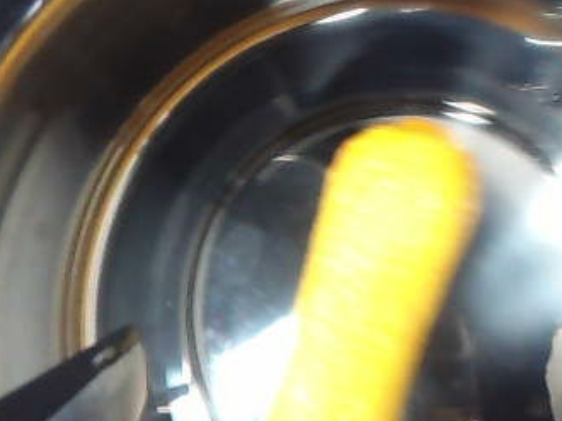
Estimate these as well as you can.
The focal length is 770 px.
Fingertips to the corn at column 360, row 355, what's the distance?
52 millimeters
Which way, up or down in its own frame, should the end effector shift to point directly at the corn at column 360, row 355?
down
